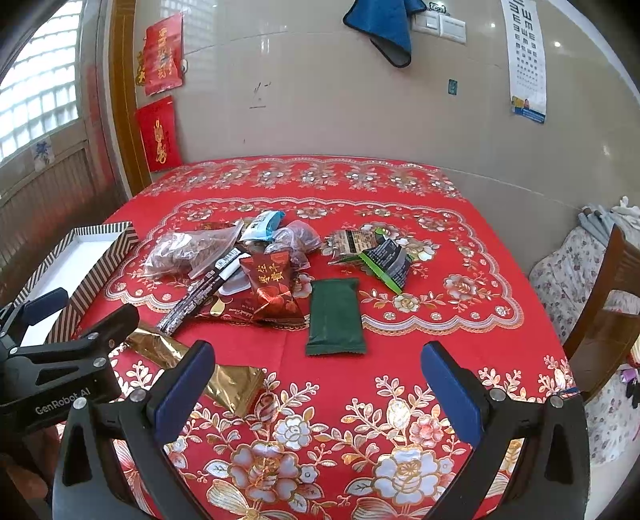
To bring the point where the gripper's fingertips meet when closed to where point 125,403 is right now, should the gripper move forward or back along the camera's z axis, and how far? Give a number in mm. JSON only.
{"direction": "back", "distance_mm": 74}

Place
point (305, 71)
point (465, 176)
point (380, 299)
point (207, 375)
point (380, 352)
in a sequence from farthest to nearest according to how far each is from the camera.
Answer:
point (465, 176) → point (305, 71) → point (380, 299) → point (380, 352) → point (207, 375)

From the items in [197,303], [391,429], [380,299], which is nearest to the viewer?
[391,429]

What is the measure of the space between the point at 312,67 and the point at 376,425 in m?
0.749

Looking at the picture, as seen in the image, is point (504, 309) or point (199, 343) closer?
point (199, 343)

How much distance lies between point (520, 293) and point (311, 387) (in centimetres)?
29.5

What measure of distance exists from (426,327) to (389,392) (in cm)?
8.0

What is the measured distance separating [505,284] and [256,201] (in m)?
0.428

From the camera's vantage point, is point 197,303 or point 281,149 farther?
point 281,149

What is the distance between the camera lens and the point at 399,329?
22.5cm

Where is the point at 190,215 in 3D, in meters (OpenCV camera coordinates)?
(-0.231, -0.099, 0.398)

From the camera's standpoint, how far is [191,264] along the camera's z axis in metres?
0.260

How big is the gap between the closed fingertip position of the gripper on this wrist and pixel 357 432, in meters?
0.092

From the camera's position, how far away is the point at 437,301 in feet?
0.820

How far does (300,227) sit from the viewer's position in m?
0.290

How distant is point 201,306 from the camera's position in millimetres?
230

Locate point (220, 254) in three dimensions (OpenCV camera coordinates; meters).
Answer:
(-0.114, -0.018, 0.275)

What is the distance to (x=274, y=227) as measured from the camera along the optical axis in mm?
332

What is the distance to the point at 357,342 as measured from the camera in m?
0.207

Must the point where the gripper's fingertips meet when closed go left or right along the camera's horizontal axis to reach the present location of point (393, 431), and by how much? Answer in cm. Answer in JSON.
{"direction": "right", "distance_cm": 5.7}

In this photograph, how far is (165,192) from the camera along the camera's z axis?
1.645 feet

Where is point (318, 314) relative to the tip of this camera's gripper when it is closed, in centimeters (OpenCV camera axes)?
(0.0, 0.5, 10.1)

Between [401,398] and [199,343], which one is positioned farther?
[401,398]

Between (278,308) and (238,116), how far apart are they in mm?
646

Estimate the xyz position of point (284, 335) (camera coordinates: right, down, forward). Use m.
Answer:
(-0.031, 0.060, 0.221)

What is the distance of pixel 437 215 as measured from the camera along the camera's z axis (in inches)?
15.72

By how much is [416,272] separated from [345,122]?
521 millimetres
